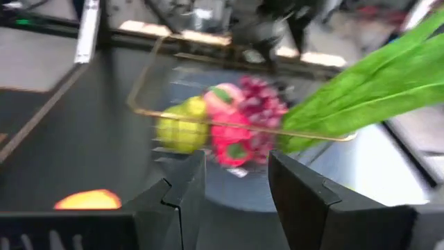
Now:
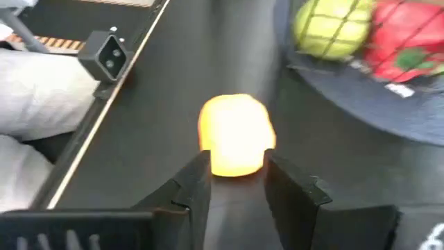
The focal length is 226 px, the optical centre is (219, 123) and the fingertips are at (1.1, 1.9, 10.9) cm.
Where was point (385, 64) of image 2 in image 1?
[222, 154]
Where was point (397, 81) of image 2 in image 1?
[233, 166]
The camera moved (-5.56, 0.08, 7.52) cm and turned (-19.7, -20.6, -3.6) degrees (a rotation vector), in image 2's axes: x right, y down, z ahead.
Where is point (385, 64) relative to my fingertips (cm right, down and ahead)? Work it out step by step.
Match in image 1: (222, 154)
Lens distortion: small
Without the rotation = (222, 154) rotated by (19.7, 20.6, 3.6) degrees = (309, 77)
Parallax in x = 309 - 385 = -76 px
Pixels from centre = 309 - 219 = 90 px
Depth = (focal length * move right - pixels from centre * move ahead) / parallax = (226 * (-5.56) - 90 * 7.52) / (-76) = (-1256.56 - 676.8) / (-76) = -1933.36 / (-76) = 25.4 cm
Right of the camera: about 18.9 cm
Down from the camera: about -6.8 cm
Offset = (right, down, depth) - fingertips = (18.9, -6.8, 25.4) - (1.1, 1.9, 10.9) = (17.8, -8.7, 14.5) cm
Between the fingers? no
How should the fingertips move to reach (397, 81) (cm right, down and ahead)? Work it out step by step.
Match in image 1: (233, 166)
Lens distortion: small
Without the rotation = (233, 166) rotated by (19.7, 20.6, 3.6) degrees = (320, 91)
Parallax in x = 320 - 397 = -77 px
Pixels from centre = 320 - 219 = 101 px
Depth = (focal length * move right - pixels from centre * move ahead) / parallax = (226 * (-5.56) - 101 * 7.52) / (-77) = (-1256.56 - 759.52) / (-77) = -2016.08 / (-77) = 26.2 cm
Right of the camera: about 20.9 cm
Down from the camera: about -4.9 cm
Offset = (right, down, depth) - fingertips = (20.9, -4.9, 26.2) - (1.1, 1.9, 10.9) = (19.8, -6.8, 15.3) cm
Between the fingers? no
